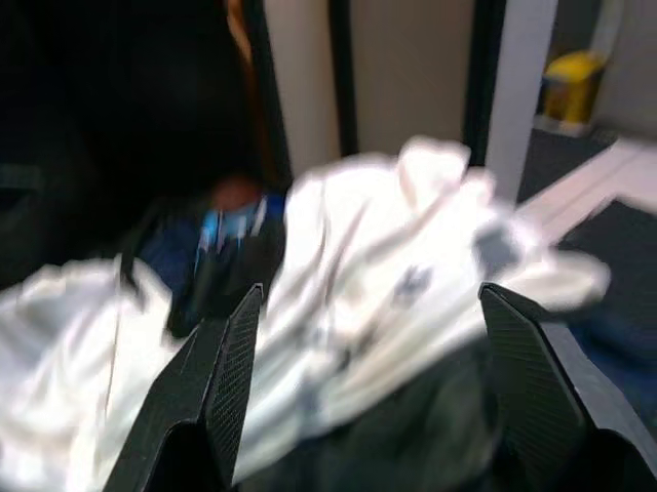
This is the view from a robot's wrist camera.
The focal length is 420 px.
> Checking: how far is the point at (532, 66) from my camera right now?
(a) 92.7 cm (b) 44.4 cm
a
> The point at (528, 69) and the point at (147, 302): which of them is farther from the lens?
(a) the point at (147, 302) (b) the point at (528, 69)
b
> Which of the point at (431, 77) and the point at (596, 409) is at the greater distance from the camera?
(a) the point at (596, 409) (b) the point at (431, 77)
b
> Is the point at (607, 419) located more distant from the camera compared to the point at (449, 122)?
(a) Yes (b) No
b
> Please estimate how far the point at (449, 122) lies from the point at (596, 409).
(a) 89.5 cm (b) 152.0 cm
a
